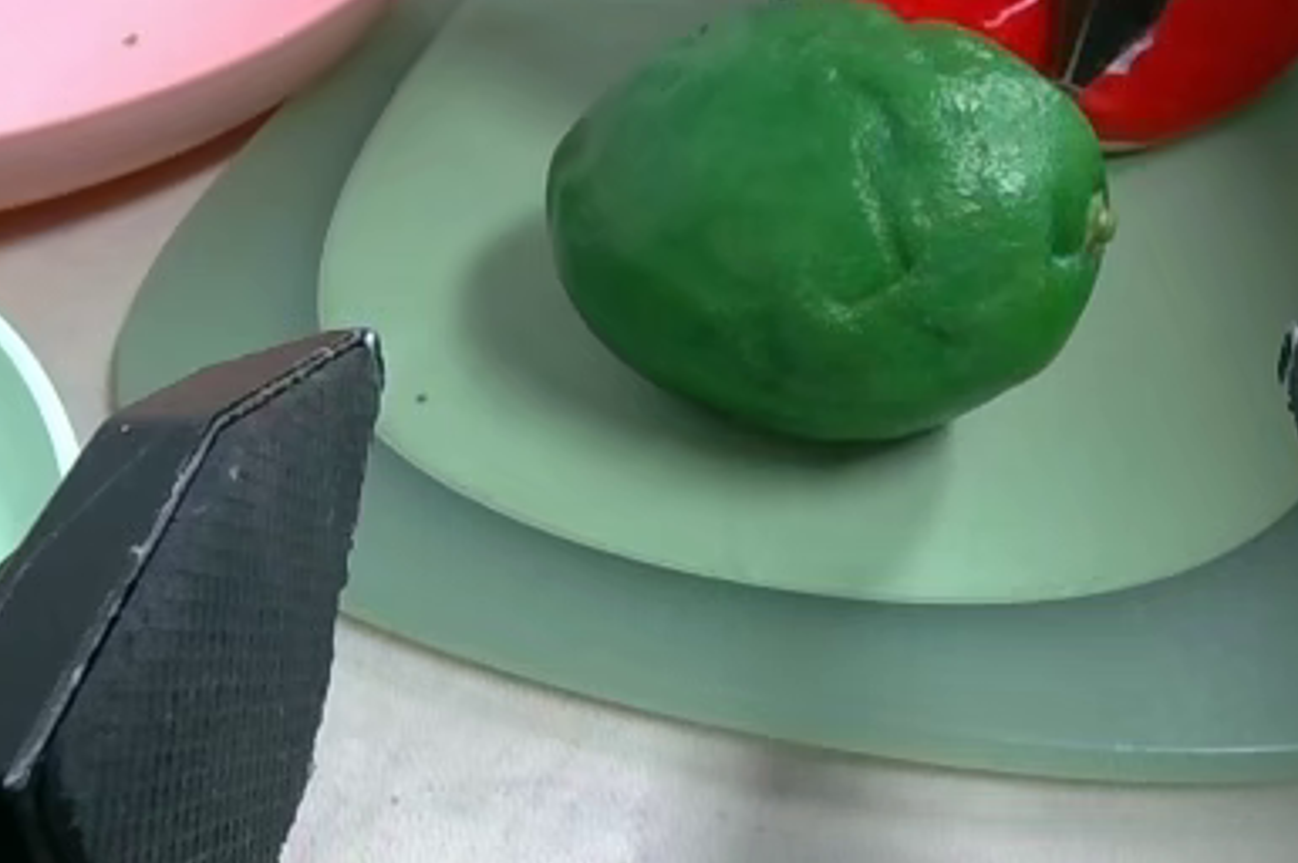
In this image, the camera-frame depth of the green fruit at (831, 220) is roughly 0.14 meters.
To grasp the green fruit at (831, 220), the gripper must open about 0.06 meters.
